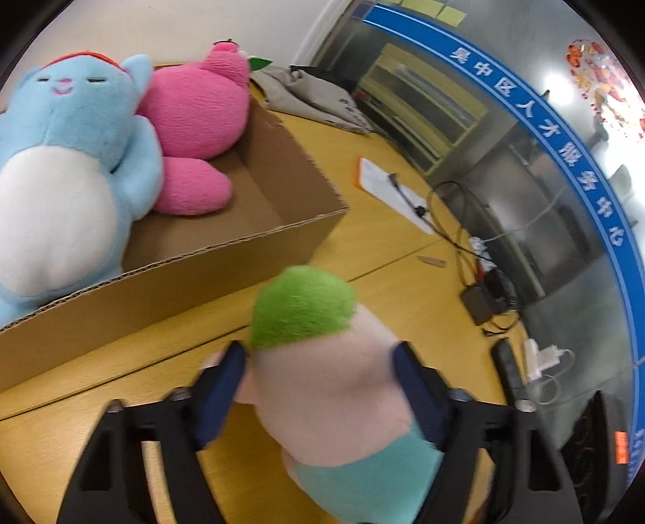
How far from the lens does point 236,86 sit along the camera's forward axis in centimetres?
18.8

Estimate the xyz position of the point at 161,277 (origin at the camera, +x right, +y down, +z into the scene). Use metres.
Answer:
(-0.079, 0.001, 0.107)

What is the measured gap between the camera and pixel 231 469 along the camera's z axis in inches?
4.93

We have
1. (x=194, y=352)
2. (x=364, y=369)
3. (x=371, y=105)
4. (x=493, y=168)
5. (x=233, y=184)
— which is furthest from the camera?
(x=371, y=105)

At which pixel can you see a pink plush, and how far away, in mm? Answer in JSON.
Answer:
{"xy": [198, 117], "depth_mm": 179}

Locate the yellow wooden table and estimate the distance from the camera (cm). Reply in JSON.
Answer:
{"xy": [383, 290], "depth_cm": 29.4}

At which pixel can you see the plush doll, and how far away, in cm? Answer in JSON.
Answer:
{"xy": [323, 387], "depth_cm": 10.8}

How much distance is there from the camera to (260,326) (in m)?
0.123

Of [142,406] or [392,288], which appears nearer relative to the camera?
[142,406]

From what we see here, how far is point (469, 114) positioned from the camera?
18.56 inches

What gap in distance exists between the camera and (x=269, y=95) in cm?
41.8

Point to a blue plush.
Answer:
(69, 169)

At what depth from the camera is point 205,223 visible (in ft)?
0.701

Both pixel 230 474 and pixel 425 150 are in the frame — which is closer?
pixel 230 474

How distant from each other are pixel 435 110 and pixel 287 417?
780mm

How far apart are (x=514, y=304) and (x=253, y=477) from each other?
0.556 metres

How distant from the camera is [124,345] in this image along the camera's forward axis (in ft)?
0.424

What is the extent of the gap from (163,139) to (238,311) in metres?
0.179

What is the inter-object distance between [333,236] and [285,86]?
44.9cm

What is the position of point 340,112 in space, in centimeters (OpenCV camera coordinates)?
(5.3, -40.8, 52.0)

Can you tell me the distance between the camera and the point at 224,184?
0.216m

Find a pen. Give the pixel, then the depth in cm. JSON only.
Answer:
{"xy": [432, 261], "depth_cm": 38.8}
